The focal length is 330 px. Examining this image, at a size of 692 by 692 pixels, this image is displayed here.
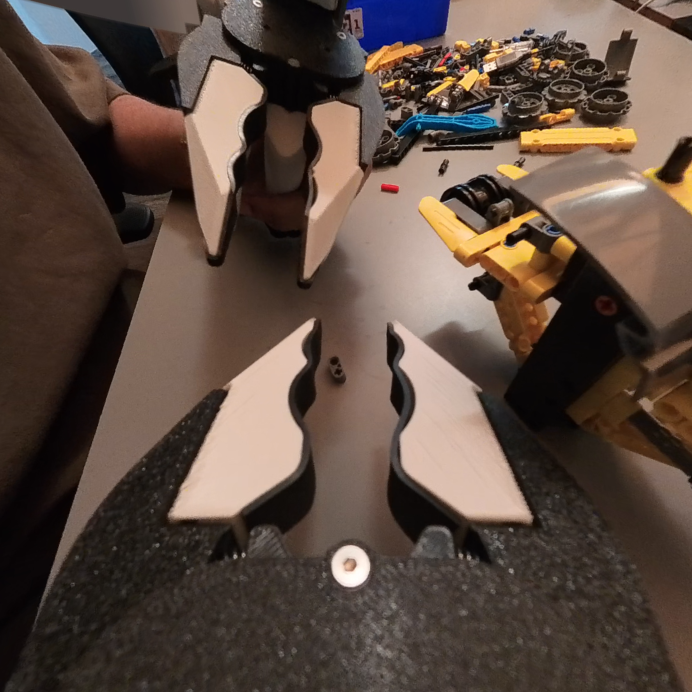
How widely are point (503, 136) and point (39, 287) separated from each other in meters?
0.39

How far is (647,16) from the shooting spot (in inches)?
16.93

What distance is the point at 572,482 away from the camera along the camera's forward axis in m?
0.07

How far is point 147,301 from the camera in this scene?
267 mm

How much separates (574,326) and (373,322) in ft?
0.41

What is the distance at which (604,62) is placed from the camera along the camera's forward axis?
1.106 ft

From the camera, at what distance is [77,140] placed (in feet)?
1.07

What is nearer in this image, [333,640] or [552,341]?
[333,640]

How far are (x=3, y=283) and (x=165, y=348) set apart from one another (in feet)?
0.30

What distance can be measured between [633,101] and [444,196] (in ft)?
1.00

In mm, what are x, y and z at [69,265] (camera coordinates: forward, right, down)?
(243, -195, -57)

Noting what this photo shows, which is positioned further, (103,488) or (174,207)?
(174,207)

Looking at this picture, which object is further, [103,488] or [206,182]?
[103,488]

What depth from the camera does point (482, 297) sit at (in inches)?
8.56

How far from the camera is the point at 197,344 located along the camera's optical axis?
0.23m

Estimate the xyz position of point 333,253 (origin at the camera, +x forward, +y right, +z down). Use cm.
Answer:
(26.4, -1.0, -7.3)

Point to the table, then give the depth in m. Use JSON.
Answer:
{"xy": [228, 315], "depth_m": 0.245}

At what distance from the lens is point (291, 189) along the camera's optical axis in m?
0.22
